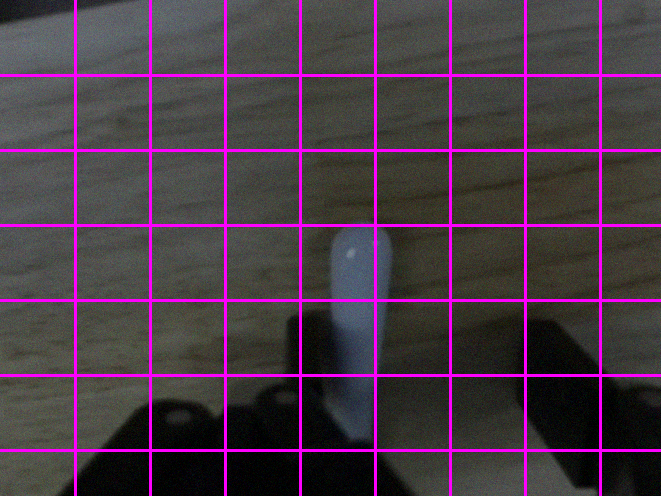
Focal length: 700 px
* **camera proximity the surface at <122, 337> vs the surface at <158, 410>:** surface at <158, 410>
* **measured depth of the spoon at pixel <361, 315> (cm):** 16.1
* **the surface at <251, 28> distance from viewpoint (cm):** 15.3
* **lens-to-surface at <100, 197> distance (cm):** 16.0
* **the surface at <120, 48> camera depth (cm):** 15.3
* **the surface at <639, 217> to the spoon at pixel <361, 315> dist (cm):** 6.7
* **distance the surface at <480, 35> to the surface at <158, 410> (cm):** 10.2
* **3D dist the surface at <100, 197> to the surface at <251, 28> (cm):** 5.1
